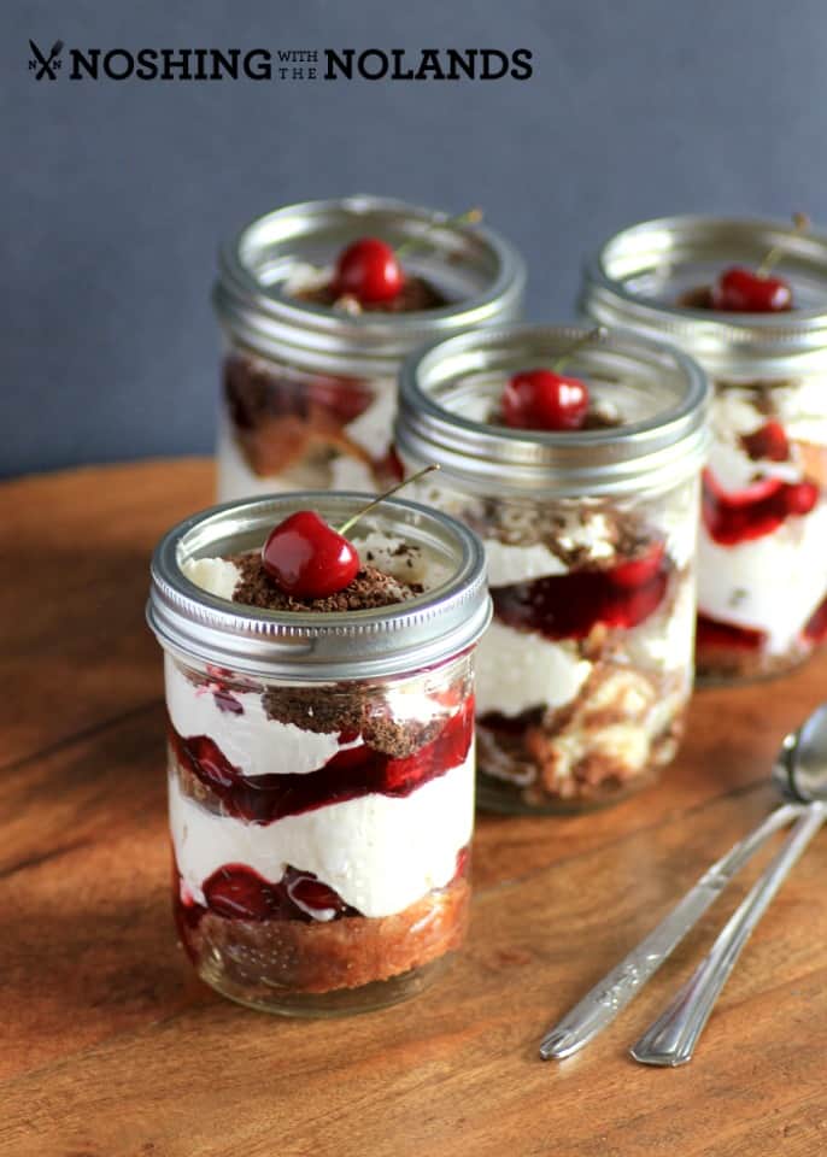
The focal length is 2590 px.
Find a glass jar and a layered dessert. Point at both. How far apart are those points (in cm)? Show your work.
Glass jar: at (318, 761), depth ≈ 66.7 cm
Layered dessert: at (568, 583), depth ≈ 77.1 cm
Difference across the image ≈ 8.4 cm
Depth difference = 77.1 - 66.7 = 10.4 cm
Total distance = sqrt(difference across the image^2 + depth difference^2) = sqrt(8.4^2 + 10.4^2) = 13.4 cm
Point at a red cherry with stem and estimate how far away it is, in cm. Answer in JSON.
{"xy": [316, 551], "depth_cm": 67.9}
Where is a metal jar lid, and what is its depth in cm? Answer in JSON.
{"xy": [318, 632], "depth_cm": 65.7}
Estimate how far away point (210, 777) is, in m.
0.683
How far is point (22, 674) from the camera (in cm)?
87.4
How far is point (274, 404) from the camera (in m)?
0.879
